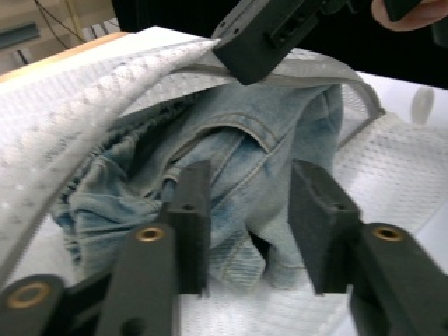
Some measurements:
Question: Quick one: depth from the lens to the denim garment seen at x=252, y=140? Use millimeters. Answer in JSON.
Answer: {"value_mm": 151}

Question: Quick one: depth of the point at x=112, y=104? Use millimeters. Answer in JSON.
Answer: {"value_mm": 83}

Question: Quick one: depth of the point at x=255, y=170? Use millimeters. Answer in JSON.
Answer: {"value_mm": 149}

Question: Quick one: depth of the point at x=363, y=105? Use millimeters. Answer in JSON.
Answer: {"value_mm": 290}

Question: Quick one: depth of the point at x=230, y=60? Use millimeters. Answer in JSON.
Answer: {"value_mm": 120}

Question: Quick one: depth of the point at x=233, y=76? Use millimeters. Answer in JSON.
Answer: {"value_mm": 129}

